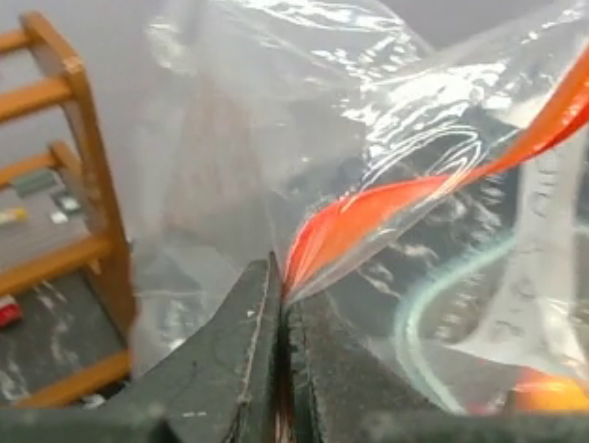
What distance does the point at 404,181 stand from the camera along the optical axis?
0.14 m

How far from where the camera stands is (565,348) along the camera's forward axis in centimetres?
20.1

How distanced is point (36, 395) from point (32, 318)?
0.355 ft

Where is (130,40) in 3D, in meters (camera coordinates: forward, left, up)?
(0.696, 0.157, 0.173)

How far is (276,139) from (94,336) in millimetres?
565

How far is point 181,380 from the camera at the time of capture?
9.0 centimetres

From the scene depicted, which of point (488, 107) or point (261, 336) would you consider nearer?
point (261, 336)

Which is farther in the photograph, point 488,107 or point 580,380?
point 580,380

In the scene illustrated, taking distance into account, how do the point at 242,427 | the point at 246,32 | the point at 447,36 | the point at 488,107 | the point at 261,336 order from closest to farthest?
the point at 242,427
the point at 261,336
the point at 488,107
the point at 246,32
the point at 447,36

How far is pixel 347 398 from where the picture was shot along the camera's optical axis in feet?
0.28

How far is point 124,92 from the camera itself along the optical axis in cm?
72.3

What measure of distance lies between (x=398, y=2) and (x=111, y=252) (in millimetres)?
471

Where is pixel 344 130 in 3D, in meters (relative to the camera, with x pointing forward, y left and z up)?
(0.156, -0.011, 0.019)

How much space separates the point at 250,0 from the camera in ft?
0.69

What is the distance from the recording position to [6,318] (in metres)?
0.69

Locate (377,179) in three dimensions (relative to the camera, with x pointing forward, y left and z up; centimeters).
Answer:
(14.3, -1.6, 0.8)

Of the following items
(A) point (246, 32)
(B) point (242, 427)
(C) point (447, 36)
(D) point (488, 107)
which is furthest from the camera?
(C) point (447, 36)

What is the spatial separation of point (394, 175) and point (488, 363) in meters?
0.08

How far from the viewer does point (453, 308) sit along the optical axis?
0.635 ft

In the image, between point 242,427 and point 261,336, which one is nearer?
point 242,427

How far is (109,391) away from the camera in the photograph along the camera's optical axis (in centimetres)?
63.7

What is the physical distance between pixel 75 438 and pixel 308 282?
3.88 inches

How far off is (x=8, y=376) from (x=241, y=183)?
556 mm
